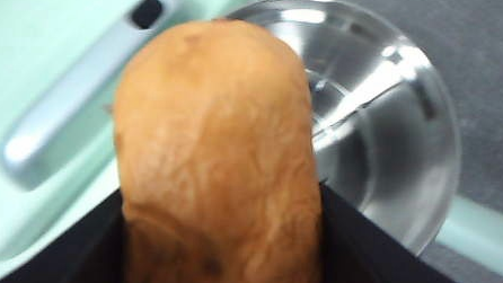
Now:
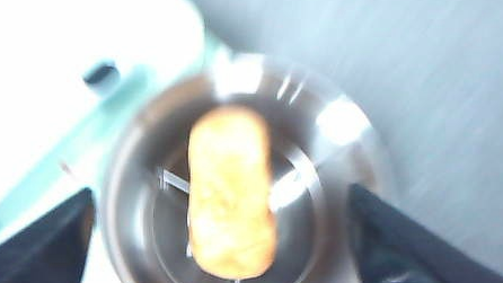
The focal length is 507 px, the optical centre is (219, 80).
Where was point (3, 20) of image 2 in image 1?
out of view
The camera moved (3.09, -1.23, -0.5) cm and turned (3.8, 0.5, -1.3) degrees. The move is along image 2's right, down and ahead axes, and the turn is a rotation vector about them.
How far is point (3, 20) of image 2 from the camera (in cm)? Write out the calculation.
Match in image 1: out of view, so can't triangulate
Depth ≈ 34.7 cm
